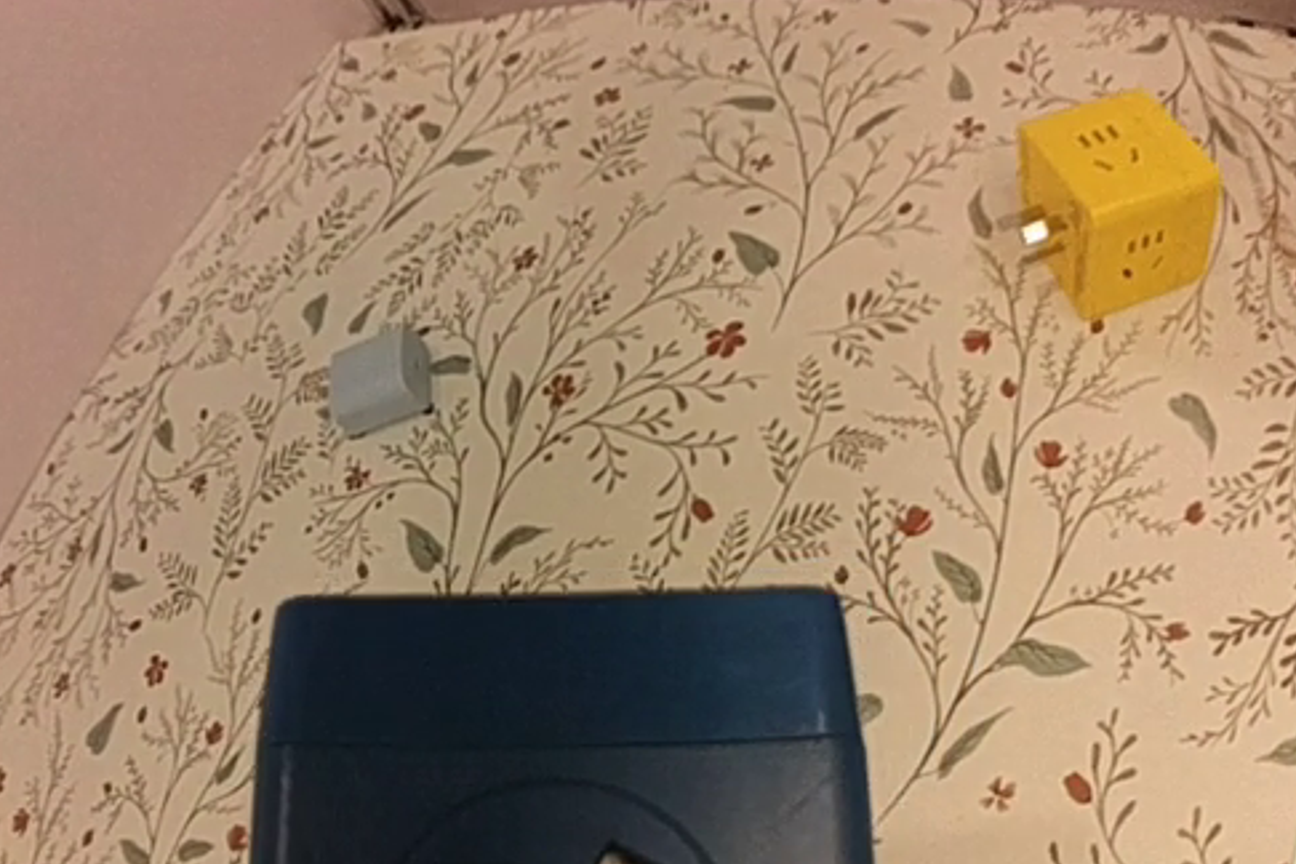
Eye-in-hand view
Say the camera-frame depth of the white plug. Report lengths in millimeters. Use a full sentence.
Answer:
The camera sees the white plug at a depth of 409 millimetres.
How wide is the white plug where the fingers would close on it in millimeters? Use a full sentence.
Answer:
A grasp on the white plug requires a jaw opening of about 48 millimetres.
